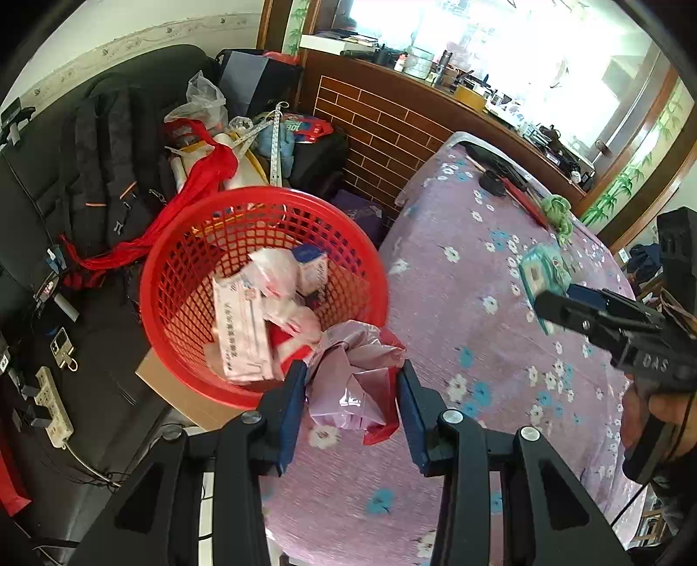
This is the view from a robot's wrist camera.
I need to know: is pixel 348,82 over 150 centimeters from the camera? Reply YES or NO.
NO.

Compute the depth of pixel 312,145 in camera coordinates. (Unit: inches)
Around 31.0 inches.

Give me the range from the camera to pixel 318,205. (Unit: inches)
10.0 inches from the camera.

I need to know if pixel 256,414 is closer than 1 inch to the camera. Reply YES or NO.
NO.

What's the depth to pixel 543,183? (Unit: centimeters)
It's roughly 67.0 centimeters from the lens.

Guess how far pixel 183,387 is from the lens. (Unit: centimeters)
That's 29.4 centimeters.

